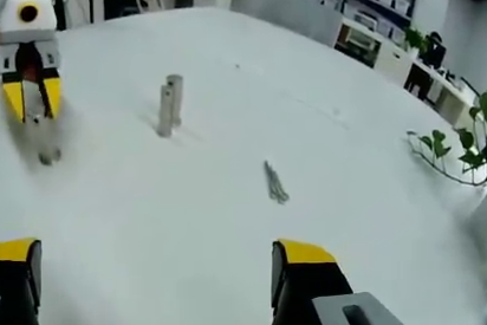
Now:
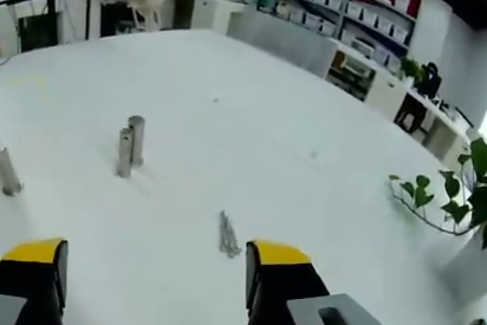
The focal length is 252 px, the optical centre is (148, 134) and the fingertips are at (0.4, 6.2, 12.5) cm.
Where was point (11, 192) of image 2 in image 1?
[49, 161]
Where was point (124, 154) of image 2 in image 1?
[165, 112]
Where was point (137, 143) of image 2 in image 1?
[176, 101]
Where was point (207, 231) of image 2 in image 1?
[255, 181]
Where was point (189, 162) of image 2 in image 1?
[225, 120]
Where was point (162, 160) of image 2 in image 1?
[199, 119]
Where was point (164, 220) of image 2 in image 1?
[213, 173]
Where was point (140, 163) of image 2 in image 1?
[178, 123]
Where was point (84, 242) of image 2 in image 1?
[129, 204]
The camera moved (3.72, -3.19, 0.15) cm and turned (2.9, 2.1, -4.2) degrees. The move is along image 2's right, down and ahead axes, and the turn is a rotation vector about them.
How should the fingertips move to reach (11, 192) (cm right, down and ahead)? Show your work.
Same point in image 1: (49, 161)
Lens distortion: too large to triangulate
Depth ≈ 25.0 cm
Right of the camera ≈ -15.6 cm
Down from the camera ≈ 6.6 cm
Offset = (right, down, depth) − fingertips = (-15.6, 6.6, 25.0) − (0.4, 6.2, 12.5) = (-16.0, 0.4, 12.5) cm
Is that point where the fingertips would close? no
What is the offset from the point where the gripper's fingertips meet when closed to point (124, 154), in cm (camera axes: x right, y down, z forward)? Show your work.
Same point in image 1: (165, 112)
Lens distortion: small
With the camera's turn undone = (165, 112) rotated by (-2.9, -2.1, 4.2) degrees = (157, 126)
Shift in x = 157 − 124 = 33 px
Pixels from centre = 157 − 148 = 9 px
Depth = (focal length × move right − pixels from centre × move ahead) / shift = (252 × 3.72 − 9 × 0.15) / 33 = (937.44 − 1.35) / 33 = 936.09 / 33 = 28.4 cm
Right of the camera = (x − centre x) × depth / focal length = (124 − 148) × 28.4 / 252 = -2.7 cm
Down from the camera = (y − centre y) × depth / focal length = (154 − 134) × 28.4 / 252 = 2.3 cm
Offset = (right, down, depth) − fingertips = (-2.7, 2.3, 28.4) − (0.4, 6.2, 12.5) = (-3.1, -3.9, 15.9) cm
Is that point where the fingertips would close? no
